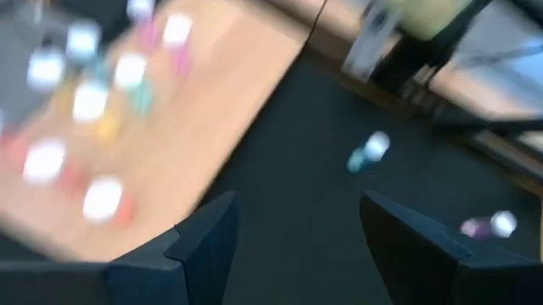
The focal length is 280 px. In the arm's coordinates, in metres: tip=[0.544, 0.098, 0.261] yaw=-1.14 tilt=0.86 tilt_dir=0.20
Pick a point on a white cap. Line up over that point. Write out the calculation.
White cap: at (46, 157)
Going straight down, the gripper lands at: (228, 266)
Offset right in the image ≈ -0.169 m
Offset up in the image ≈ 0.071 m
Image right, in the arm's axes = (cos(yaw), sin(yaw)) = (cos(-1.14), sin(-1.14)) = (0.418, -0.909)
Image up, in the arm's axes = (-sin(yaw), cos(yaw)) = (0.909, 0.418)
Move = offset right × image right + offset up × image up = -0.169 × (0.418, -0.909) + 0.071 × (0.909, 0.418) = (-0.006, 0.183) m
Goal = tip + move = (0.544, 0.098) + (-0.006, 0.183) = (0.538, 0.281) m
Distance to move = √((-0.006)² + 0.183²) = 0.183 m
Lined up before moving (within 0.02 m)? 0.183 ≥ 0.02, so no
